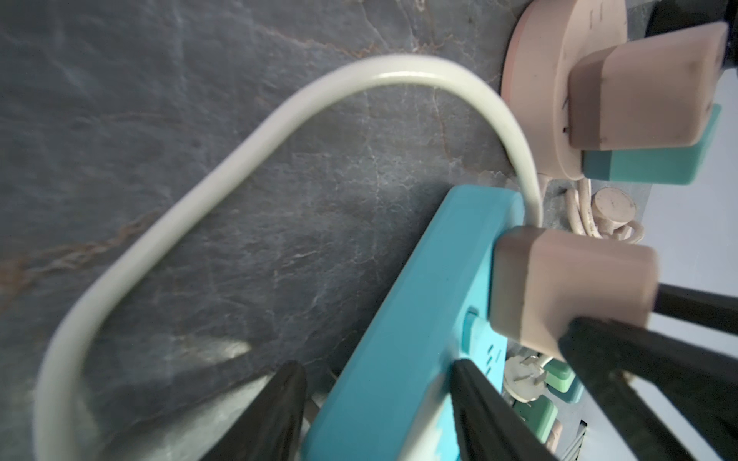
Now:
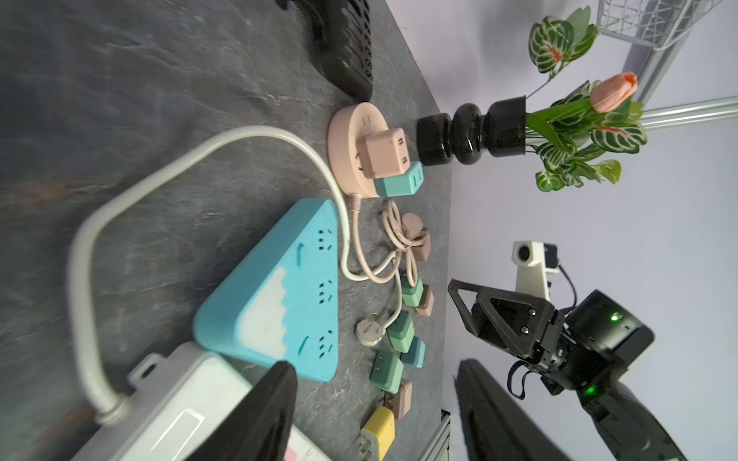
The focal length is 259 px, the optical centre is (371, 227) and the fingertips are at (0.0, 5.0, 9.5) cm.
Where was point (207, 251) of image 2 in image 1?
[295, 318]
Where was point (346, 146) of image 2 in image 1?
[549, 84]
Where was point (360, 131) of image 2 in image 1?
[582, 47]
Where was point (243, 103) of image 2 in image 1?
[353, 16]
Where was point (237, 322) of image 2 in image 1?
out of view
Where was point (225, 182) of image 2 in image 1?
[322, 193]
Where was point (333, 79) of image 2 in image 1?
out of view
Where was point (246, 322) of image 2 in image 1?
out of view
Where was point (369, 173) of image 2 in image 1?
[588, 140]
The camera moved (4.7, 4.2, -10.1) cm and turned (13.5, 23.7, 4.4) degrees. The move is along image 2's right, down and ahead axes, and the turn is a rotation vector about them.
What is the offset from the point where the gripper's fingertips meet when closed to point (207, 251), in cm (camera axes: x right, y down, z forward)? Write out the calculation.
Match in image 1: (295, 318)
Lens distortion: small
Without the rotation = (295, 318) rotated by (-13.5, -23.7, -4.4) degrees = (142, 447)
Parallax in y = 447 − 251 = 196 px
Pixels from centre = 447 − 227 = 220 px
Depth = (focal length × move down − pixels from centre × move ahead) / parallax = (259 × 4.2 − 220 × (-10.1)) / 196 = (1087.8 − (-2222)) / 196 = 3309.8 / 196 = 16.9 cm
Right of the camera = (x − centre x) × depth / focal length = (207 − 371) × 16.9 / 259 = -10.7 cm
Down from the camera = (y − centre y) × depth / focal length = (251 − 227) × 16.9 / 259 = 1.6 cm
From the fingertips = (right, down, depth) − fingertips = (-10.7, 1.6, 16.9) − (0.0, 5.0, 9.5) = (-10.7, -3.4, 7.4) cm
Would the fingertips close on that exact spot? no
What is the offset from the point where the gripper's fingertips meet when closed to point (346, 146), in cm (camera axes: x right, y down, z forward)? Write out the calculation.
Match in image 1: (549, 84)
Lens distortion: small
Without the rotation = (549, 84) rotated by (-13.5, -23.7, -4.4) degrees = (406, 164)
Parallax in x = 406 − 346 = 60 px
Pixels from centre = 406 − 371 = 35 px
Depth = (focal length × move right − pixels from centre × move ahead) / parallax = (259 × 4.7 − 35 × (-10.1)) / 60 = (1217.3 − (-353.5)) / 60 = 1570.8 / 60 = 26.2 cm
Right of the camera ≈ -2.6 cm
Down from the camera ≈ -7.6 cm
From the fingertips = (right, down, depth) − fingertips = (-2.6, -7.6, 26.2) − (0.0, 5.0, 9.5) = (-2.6, -12.6, 16.7) cm
Would the fingertips close on that exact spot? no
